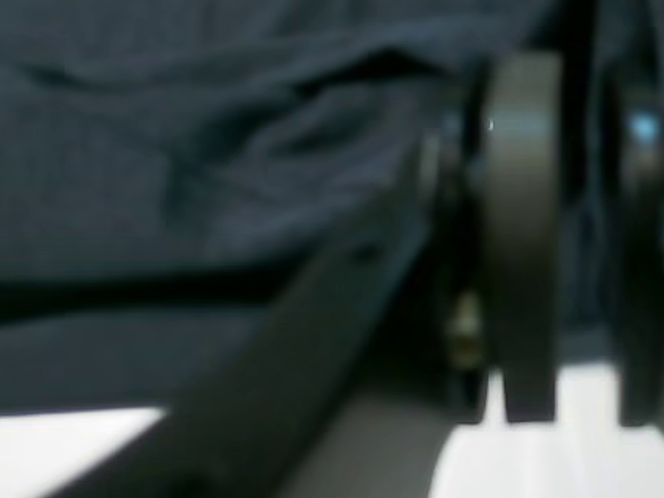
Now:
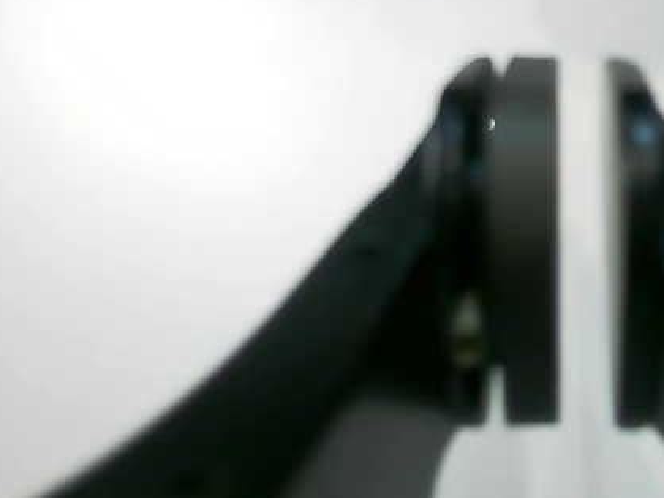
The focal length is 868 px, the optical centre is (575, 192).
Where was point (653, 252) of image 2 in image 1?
on the gripper
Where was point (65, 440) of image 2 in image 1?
out of view
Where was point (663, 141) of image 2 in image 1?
on the gripper
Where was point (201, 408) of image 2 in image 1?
on the gripper
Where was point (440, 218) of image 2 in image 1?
on the gripper
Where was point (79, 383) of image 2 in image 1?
out of view
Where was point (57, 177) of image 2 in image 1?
out of view
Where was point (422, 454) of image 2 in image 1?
on the gripper
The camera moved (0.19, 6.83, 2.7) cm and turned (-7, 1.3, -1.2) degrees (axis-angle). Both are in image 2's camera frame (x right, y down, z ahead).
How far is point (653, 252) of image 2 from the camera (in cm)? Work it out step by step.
Same point in image 1: it moves with the camera, so can't triangulate
Estimated depth ≈ 9.2 cm
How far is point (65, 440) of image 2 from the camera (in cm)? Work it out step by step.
Same point in image 1: out of view, so can't triangulate
Estimated depth ≈ 15.0 cm
